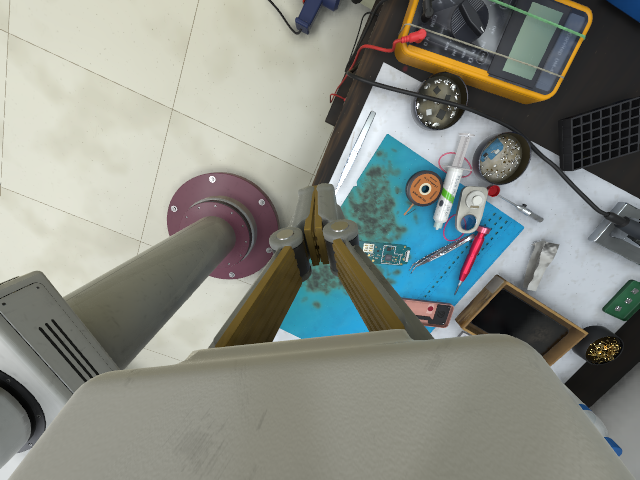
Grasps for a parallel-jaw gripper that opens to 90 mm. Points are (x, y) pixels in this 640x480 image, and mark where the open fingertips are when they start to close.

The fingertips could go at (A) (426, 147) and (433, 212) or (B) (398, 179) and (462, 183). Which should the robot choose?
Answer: B

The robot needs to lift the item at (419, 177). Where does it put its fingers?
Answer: [[399, 175], [461, 186]]

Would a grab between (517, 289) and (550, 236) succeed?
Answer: No

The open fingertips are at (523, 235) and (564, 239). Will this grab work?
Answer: No

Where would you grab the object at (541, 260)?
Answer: [[516, 264], [558, 263]]

